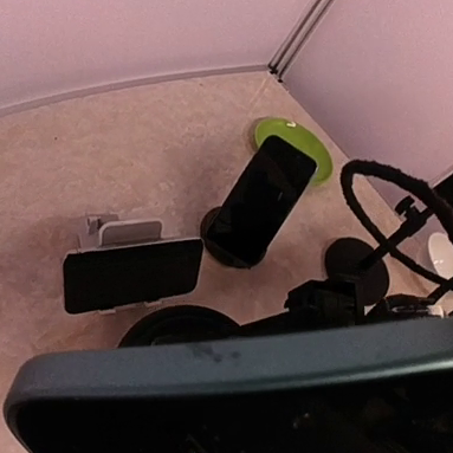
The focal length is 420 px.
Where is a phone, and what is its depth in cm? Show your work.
Position in the image: (270, 187)
Edge pixels: (233, 188), (284, 221)
Size in pixels = sqrt((284 - 233)^2 + (221 - 188)^2) = 61 px
True size: about 7.0 cm
Distance from the camera = focal length * true size / size in pixels = 420 * 7.0 / 61 = 48.2 cm
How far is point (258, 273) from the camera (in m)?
0.54
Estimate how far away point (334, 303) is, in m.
0.21
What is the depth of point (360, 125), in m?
0.83
